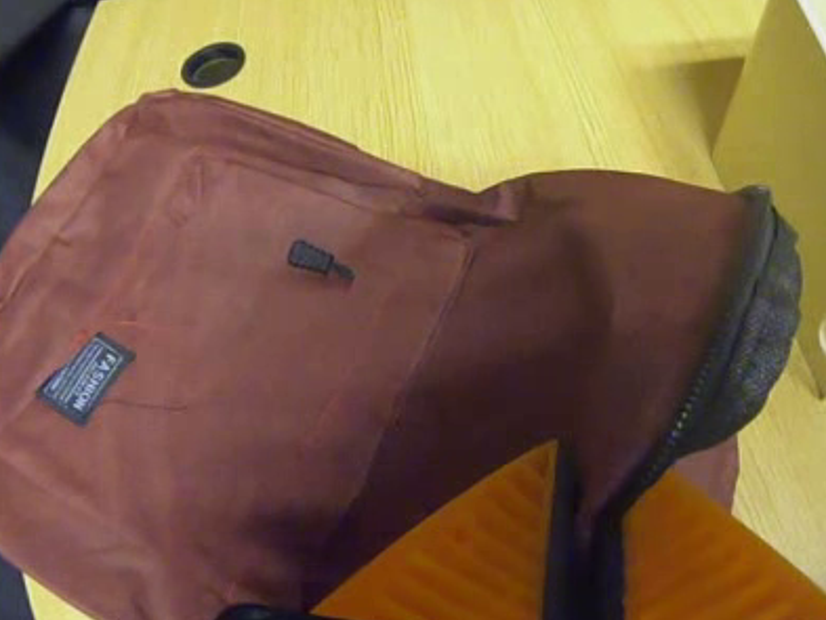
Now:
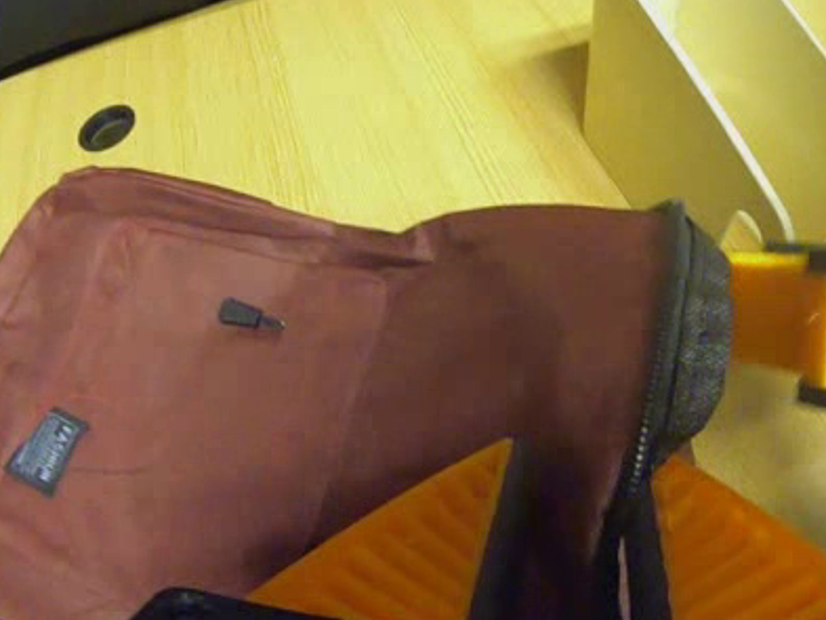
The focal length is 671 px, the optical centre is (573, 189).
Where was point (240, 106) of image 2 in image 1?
[359, 64]
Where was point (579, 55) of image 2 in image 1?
[723, 72]
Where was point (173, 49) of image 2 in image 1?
out of view
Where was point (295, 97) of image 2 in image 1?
[417, 66]
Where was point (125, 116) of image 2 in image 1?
[234, 55]
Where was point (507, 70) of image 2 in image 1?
[640, 73]
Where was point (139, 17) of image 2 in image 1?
out of view
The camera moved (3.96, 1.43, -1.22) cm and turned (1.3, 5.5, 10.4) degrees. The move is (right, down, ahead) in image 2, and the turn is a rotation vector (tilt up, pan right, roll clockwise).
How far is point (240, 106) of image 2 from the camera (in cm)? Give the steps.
Match in image 1: (359, 64)
Lens distortion: too large to triangulate
Depth: about 50.6 cm
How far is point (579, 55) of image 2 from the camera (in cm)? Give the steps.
Match in image 1: (723, 72)
Lens distortion: too large to triangulate
Depth: about 57.6 cm
